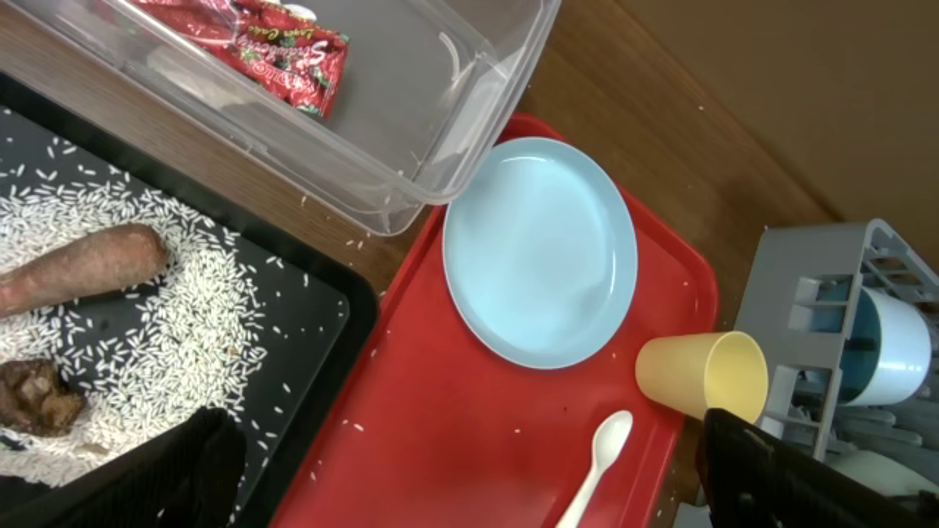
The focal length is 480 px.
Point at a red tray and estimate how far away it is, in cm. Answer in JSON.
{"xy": [451, 448], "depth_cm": 35.1}
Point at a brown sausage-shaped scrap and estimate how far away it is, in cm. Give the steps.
Location: (115, 257)
Opposite edges: (73, 243), (86, 296)
Size in pixels = sqrt((86 - 73)^2 + (296 - 243)^2) = 55 px
Real size ≈ 2.8 cm
Depth = focal length * real size / size in pixels = 480 * 2.8 / 55 = 24.4 cm
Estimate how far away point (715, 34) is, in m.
0.456
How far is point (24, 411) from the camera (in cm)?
24.1
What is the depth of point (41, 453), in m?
0.250
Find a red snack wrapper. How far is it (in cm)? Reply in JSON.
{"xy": [285, 52], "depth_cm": 29.5}
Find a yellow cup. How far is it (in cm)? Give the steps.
Location: (702, 368)
Opposite edges: (698, 418), (705, 335)
Size in pixels = sqrt((705 - 698)^2 + (418 - 335)^2) = 83 px
Real size ≈ 6.8 cm
Depth = focal length * real size / size in pixels = 480 * 6.8 / 83 = 39.3 cm
